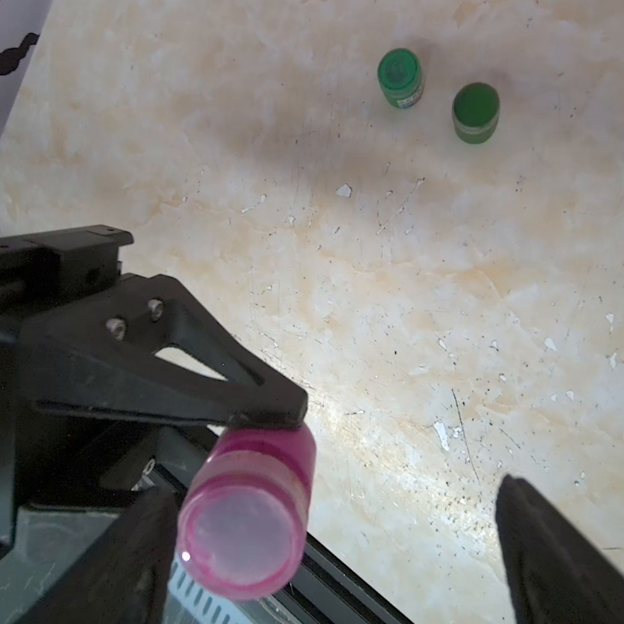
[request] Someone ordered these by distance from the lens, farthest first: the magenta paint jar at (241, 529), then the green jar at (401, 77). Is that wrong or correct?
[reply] wrong
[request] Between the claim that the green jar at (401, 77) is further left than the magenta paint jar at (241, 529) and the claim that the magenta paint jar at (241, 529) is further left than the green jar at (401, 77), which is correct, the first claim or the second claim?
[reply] the second claim
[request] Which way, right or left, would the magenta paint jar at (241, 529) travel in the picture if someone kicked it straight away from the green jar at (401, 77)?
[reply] left
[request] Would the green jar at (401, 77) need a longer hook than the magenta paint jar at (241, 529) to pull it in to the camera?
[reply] yes
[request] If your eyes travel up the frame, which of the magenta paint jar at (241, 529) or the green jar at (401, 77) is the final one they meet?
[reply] the green jar
